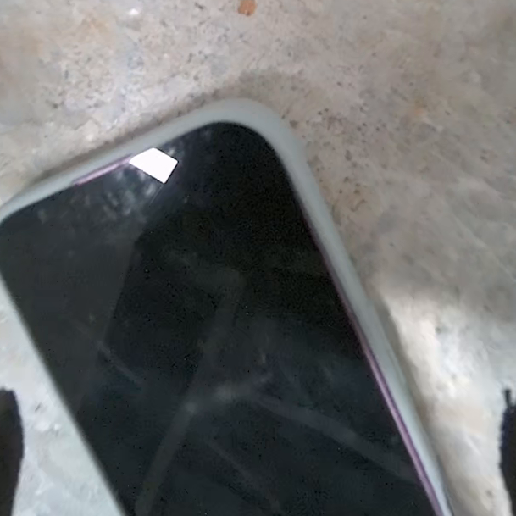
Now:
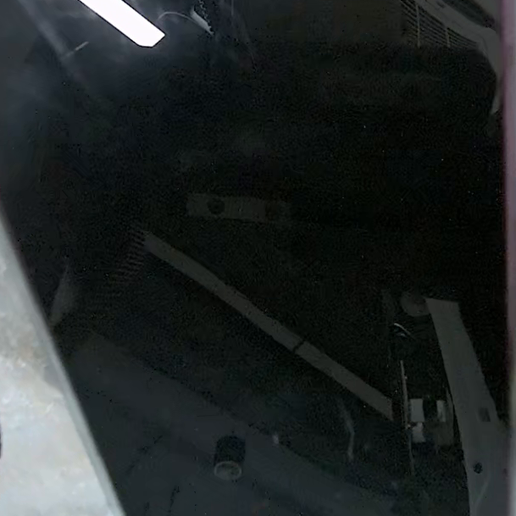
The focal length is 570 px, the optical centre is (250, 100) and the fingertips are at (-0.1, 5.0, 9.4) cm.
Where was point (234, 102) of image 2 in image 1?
[210, 368]
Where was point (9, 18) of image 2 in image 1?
[79, 341]
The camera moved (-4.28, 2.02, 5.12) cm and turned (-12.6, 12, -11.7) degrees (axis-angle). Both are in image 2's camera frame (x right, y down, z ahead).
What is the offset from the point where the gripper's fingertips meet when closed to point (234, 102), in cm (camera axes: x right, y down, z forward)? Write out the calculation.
Same point in image 1: (210, 368)
Lens distortion: small
With the camera's turn undone = (210, 368) rotated by (12.6, -12, 11.7) degrees = (54, 211)
Shift in x = 54 - 234 = -180 px
Pixels from centre = 54 - 250 = -196 px
Depth = (focal length × move right - pixels from centre × move ahead) / shift = (570 × (-4.28) - (-196) × 5.12) / (-180) = (-2439.6 - (-1003.52)) / (-180) = -1436.08 / (-180) = 8.0 cm
Right of the camera = (x - centre x) × depth / focal length = (234 - 250) × 8.0 / 570 = -0.2 cm
Down from the camera = (y - centre y) × depth / focal length = (102 - 100) × 8.0 / 570 = 0.0 cm
From the fingertips = (right, down, depth) - fingertips = (-0.2, 0.0, 8.0) - (-0.1, 5.0, 9.4) = (-0.1, -5.0, -1.4) cm
Between the fingers? no
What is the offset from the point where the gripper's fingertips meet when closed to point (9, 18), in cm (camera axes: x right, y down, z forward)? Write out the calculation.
Same point in image 1: (79, 341)
Lens distortion: small, but non-square pixels can throw off triangulation
Depth ≈ 8.1 cm
Right of the camera = (x - centre x) × depth / focal length = (9 - 250) × 8.1 / 570 = -3.4 cm
Down from the camera = (y - centre y) × depth / focal length = (18 - 100) × 8.1 / 570 = -1.2 cm
From the fingertips = (right, down, depth) - fingertips = (-3.4, -1.2, 8.1) - (-0.1, 5.0, 9.4) = (-3.3, -6.2, -1.3) cm
Between the fingers? no
